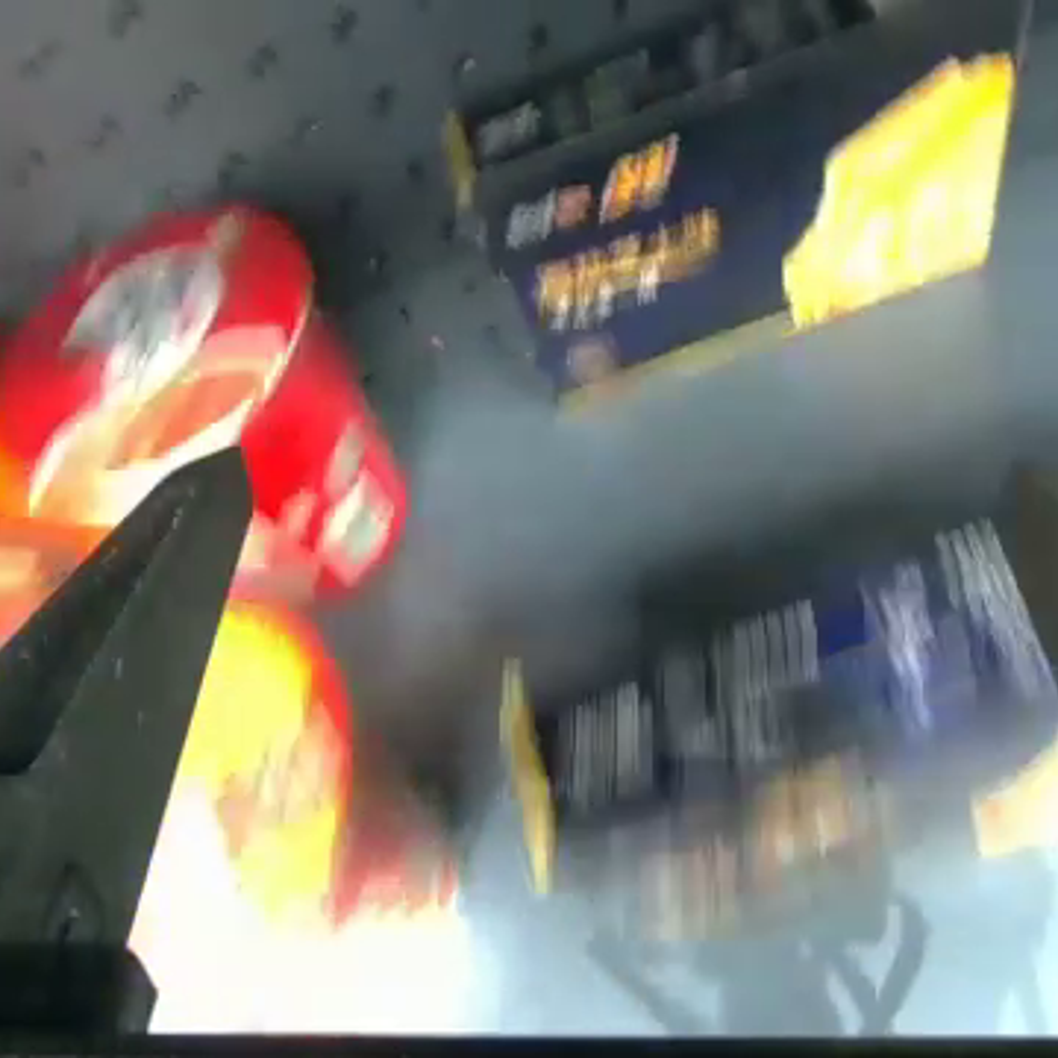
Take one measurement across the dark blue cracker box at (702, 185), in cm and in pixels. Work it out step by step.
True size ≈ 16.1 cm
Edges: (493, 256), (1013, 80)
Size in the image = sqrt((1013 - 493)^2 + (256 - 80)^2) = 549 px
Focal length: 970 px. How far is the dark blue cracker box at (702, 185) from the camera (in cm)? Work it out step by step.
Depth = focal length * true size / size in the image = 970 * 16.1 / 549 = 28.4 cm
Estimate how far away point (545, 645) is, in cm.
31.6
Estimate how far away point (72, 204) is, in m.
0.29
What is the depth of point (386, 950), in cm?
24.4
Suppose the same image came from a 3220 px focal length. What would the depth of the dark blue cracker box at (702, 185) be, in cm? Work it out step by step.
Depth = focal length * true size / size in the image = 3220 * 16.1 / 549 = 94.4 cm
